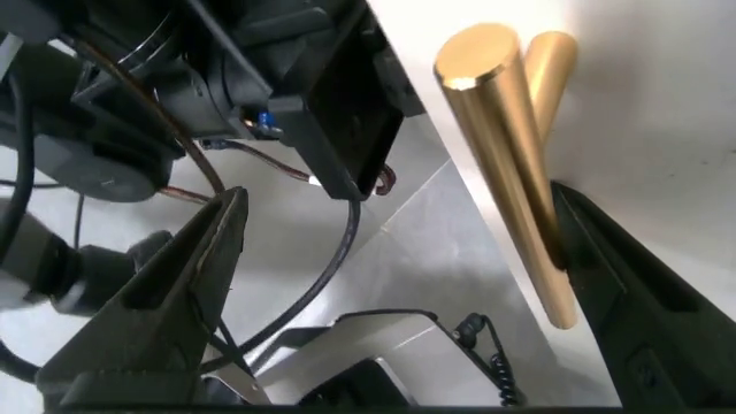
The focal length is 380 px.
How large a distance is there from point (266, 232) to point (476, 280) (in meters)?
0.441

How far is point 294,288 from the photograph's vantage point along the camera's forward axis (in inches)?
34.72

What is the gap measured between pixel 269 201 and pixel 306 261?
20.2 cm

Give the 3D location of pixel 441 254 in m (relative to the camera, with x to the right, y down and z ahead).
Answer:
(0.168, 0.112, 0.859)

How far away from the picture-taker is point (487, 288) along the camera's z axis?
76.2cm

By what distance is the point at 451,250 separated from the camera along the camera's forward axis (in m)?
0.848

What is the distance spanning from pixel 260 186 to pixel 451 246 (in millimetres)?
439

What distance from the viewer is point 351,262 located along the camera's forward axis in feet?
3.096

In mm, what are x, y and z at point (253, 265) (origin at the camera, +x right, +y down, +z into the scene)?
(-235, 124, 782)

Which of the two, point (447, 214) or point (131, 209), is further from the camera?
point (447, 214)

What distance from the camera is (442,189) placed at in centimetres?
90.1

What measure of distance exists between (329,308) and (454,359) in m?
0.514

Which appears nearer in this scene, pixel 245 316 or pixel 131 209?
pixel 131 209

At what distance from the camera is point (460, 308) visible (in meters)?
0.775

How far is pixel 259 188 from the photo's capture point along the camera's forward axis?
67.8 centimetres

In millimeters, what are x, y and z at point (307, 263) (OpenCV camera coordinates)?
(-135, 133, 858)

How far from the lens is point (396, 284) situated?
35.31 inches

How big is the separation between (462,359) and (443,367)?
2.9 centimetres

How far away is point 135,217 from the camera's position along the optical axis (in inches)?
24.01

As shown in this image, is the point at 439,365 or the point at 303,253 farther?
the point at 303,253

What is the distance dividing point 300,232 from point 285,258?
0.233 feet
